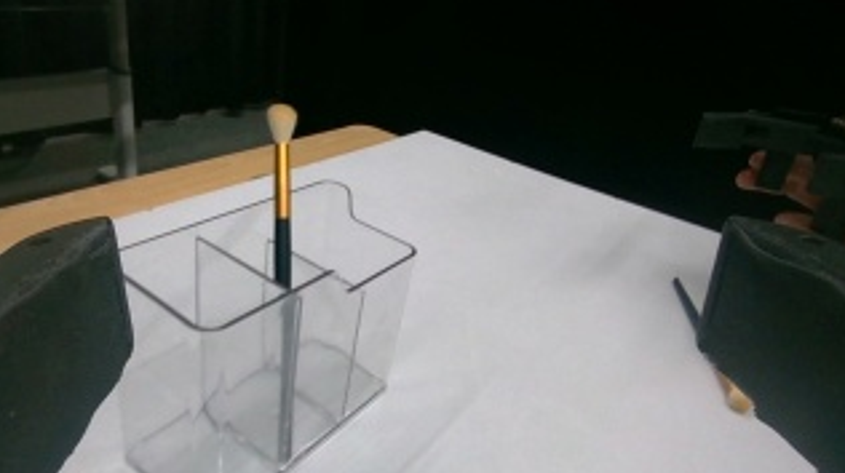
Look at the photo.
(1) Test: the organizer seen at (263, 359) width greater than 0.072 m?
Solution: yes
